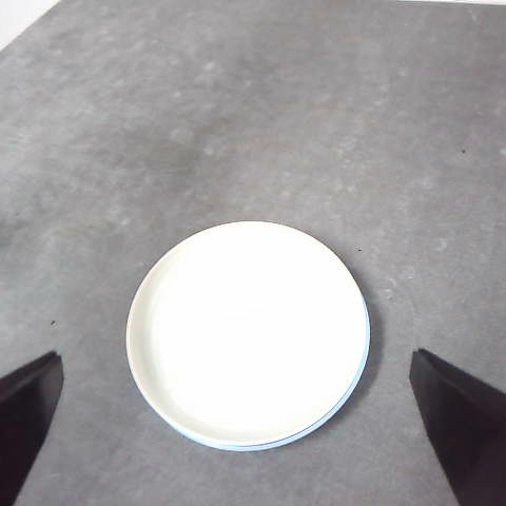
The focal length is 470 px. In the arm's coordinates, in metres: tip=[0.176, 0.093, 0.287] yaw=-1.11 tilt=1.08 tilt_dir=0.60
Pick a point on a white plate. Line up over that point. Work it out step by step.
White plate: at (248, 332)
Going straight down, the gripper lands: below the image
Gap right in the image ≈ -0.055 m
Gap up in the image ≈ 0.160 m
Image right, in the arm's axes = (cos(yaw), sin(yaw)) = (cos(-1.11), sin(-1.11)) = (0.445, -0.896)
Image up, in the arm's axes = (-sin(yaw), cos(yaw)) = (0.896, 0.445)
Move = gap right × image right + gap up × image up = -0.055 × (0.445, -0.896) + 0.160 × (0.896, 0.445) = (0.119, 0.120) m
Goal = tip + move = (0.176, 0.093) + (0.119, 0.120) = (0.295, 0.213) m
Distance to move = √(0.119² + 0.120²) = 0.169 m
Lined up before moving (within 0.02 m)? 0.169 ≥ 0.02, so no
